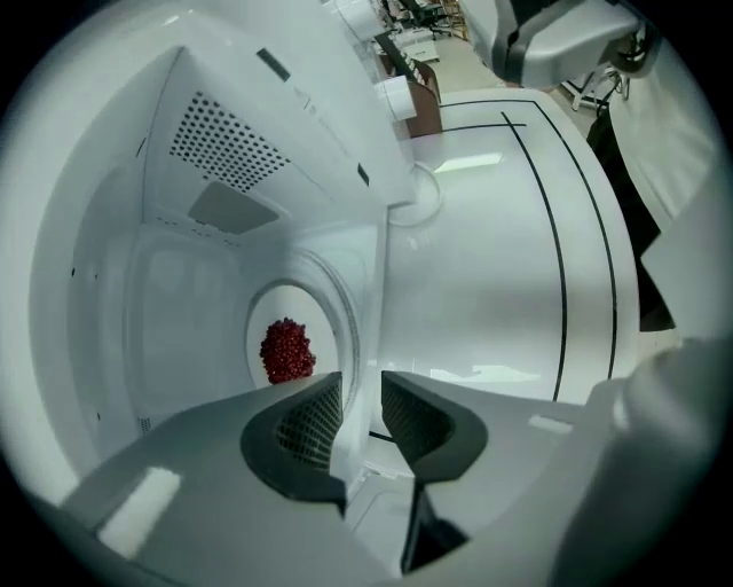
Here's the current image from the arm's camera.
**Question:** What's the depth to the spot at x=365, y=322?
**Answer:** 16.0 centimetres

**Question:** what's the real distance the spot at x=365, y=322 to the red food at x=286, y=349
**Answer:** 9.7 centimetres

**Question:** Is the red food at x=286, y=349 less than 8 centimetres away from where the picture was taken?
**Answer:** no

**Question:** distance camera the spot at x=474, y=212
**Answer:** 17.0 centimetres

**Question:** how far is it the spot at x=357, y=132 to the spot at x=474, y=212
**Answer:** 15.0 centimetres

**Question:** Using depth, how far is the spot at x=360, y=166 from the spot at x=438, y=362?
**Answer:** 19.8 centimetres

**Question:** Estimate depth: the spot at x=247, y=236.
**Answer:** 17.5 centimetres

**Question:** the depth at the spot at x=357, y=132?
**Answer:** 9.7 centimetres

